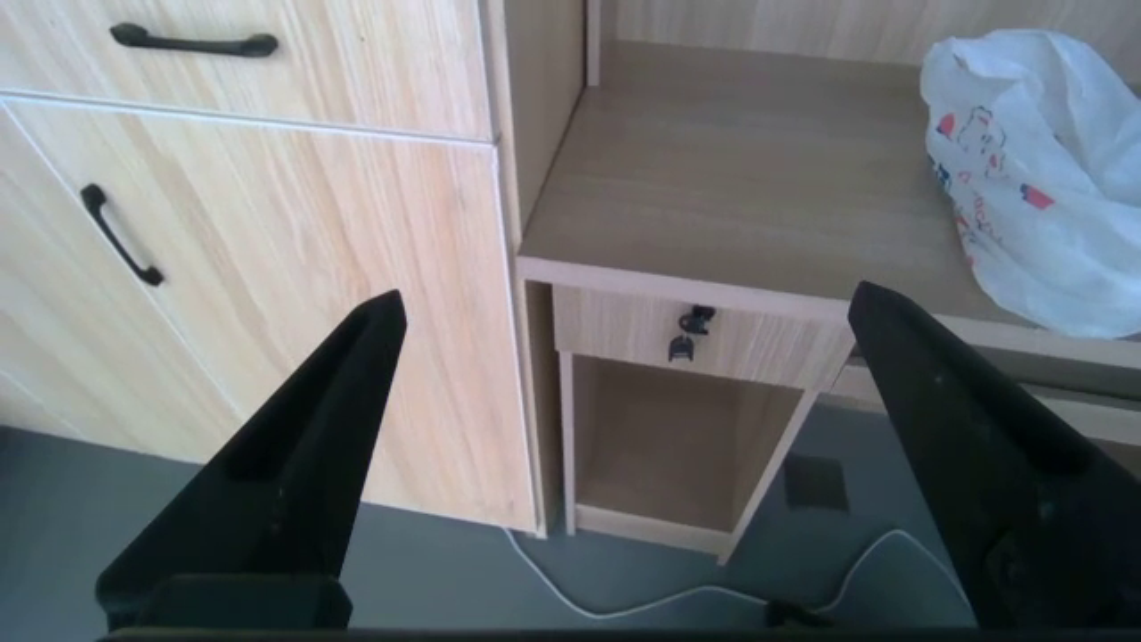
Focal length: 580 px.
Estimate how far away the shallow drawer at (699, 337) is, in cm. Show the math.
Actual size ≈ 28.4 cm
Endpoints: (554, 315), (843, 360)
Size in pixels = sqrt((843 - 554)^2 + (360 - 315)^2) = 292 px
Distance = focal length * actual size / size in pixels = 580 * 28.4 / 292 = 56.4 cm
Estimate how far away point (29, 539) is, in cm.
105.7
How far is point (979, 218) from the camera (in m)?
0.502
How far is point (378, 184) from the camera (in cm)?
48.3
